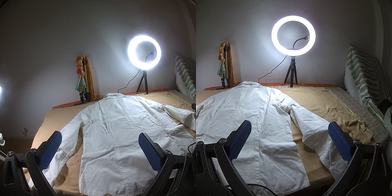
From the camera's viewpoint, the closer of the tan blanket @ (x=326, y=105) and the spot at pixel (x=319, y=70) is the tan blanket @ (x=326, y=105).
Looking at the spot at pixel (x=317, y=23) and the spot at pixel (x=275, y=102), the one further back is the spot at pixel (x=317, y=23).
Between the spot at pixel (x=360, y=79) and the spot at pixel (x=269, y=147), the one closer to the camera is the spot at pixel (x=269, y=147).
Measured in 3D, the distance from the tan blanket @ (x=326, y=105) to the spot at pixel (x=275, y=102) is 0.252 m.
